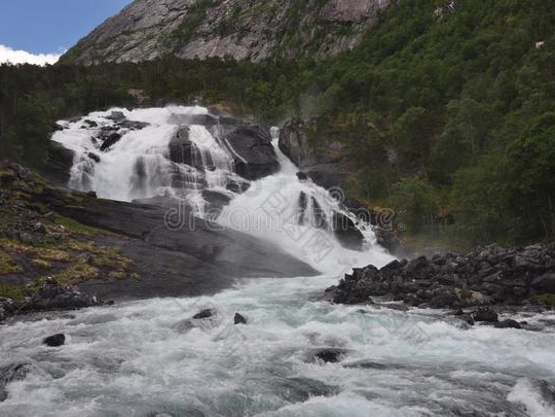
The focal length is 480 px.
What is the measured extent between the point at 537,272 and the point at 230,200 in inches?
1505

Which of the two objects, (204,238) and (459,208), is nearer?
(204,238)

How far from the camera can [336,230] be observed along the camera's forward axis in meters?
59.3

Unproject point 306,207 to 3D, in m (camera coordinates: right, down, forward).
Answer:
(3.82, -0.13, 62.39)

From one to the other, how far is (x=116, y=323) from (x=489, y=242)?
132 feet

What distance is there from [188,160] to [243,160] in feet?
28.7

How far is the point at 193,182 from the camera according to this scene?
210 feet

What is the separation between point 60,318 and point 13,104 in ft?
173

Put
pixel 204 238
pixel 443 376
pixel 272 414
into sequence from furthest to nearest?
pixel 204 238, pixel 443 376, pixel 272 414

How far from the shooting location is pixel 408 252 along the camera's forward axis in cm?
5634

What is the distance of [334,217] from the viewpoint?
60866mm

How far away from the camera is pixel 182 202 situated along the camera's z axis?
183 ft

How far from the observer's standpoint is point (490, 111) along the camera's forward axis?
74.3 meters

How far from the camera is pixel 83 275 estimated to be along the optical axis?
106 ft

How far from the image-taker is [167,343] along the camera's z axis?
65.9 ft

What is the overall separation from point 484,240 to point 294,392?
42.9 meters

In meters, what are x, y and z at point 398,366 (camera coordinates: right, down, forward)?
(4.17, 5.42, 16.47)

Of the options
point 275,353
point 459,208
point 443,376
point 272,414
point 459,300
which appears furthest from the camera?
point 459,208

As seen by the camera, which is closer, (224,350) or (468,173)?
(224,350)

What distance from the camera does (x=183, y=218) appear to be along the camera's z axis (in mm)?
48398

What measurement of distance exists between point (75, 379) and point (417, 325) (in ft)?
46.9

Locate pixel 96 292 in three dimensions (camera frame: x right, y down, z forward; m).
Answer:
(-11.60, 5.39, 30.83)

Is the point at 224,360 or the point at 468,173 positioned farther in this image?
the point at 468,173
